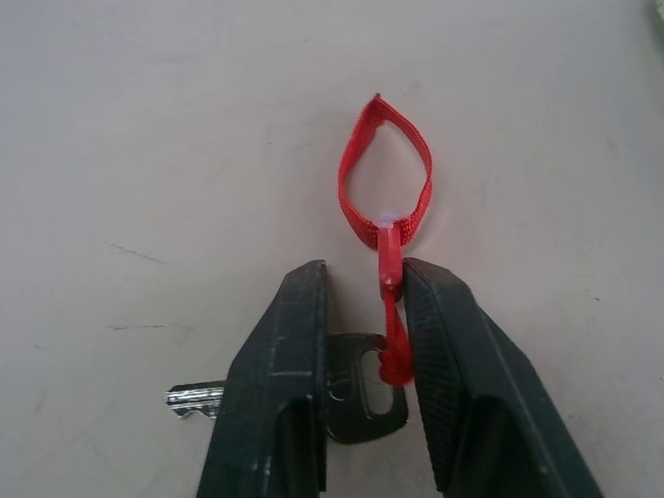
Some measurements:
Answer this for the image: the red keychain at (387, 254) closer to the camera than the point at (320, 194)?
Yes.

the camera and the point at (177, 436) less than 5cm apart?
No.

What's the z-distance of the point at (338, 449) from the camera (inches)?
The depth is 3.5in.

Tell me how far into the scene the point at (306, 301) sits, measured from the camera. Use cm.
Roughly 7.5cm from the viewpoint.

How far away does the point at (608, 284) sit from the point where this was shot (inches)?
Approximately 4.3in.

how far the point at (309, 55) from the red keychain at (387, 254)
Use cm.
About 7.5cm.

